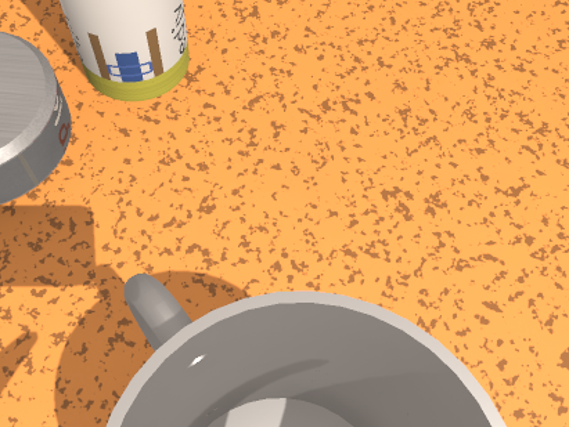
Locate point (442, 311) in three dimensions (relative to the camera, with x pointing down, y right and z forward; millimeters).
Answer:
(43, 68, 269)

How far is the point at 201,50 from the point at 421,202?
143 mm

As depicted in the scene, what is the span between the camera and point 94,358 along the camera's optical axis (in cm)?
25.0

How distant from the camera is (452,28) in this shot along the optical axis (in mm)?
349

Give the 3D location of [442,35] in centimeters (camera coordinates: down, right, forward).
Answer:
(-9.8, 8.6, 34.6)

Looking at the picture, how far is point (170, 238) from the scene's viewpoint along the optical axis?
0.913 ft

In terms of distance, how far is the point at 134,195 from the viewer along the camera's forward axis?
0.945ft

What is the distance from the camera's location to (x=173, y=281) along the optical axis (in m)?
0.268

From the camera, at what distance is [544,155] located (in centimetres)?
31.1

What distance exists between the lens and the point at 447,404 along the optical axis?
15.2 cm

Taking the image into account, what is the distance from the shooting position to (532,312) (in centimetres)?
27.1

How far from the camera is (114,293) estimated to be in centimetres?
26.4

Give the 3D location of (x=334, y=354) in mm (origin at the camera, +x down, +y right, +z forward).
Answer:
(41, 15, 179)
